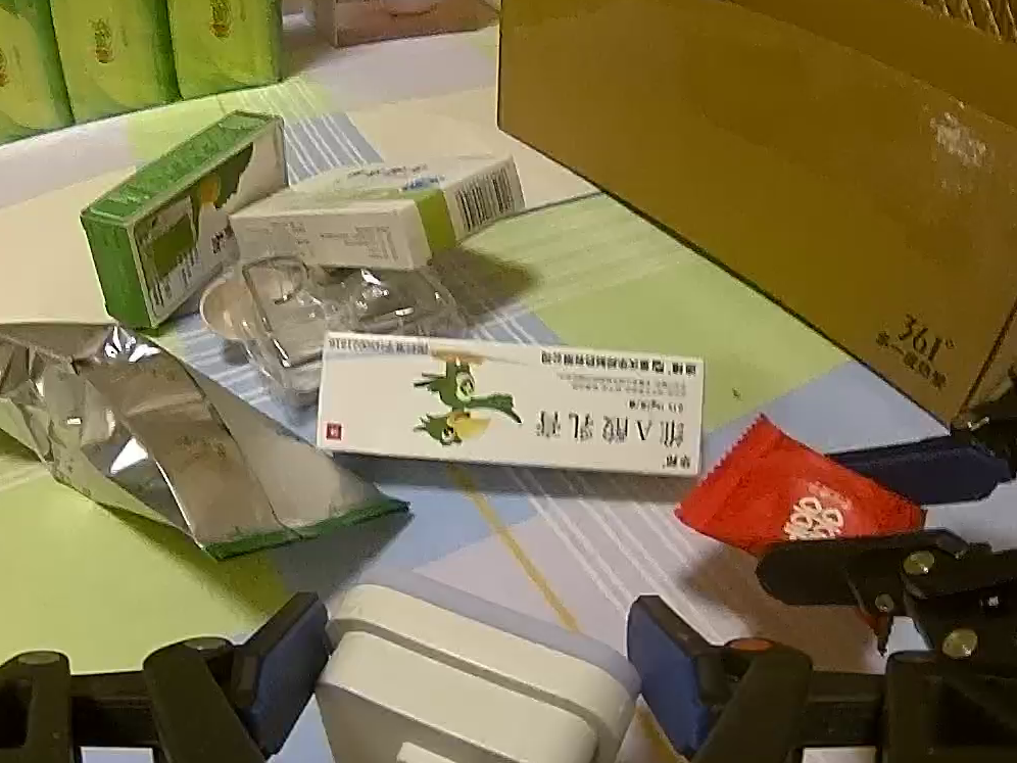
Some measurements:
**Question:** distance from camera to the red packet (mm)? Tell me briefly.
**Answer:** Somewhere near 191 millimeters.

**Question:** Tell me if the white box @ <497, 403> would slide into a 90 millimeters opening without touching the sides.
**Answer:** Yes

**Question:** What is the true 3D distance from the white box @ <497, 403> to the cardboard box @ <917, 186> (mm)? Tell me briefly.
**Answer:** 183 millimeters or so.

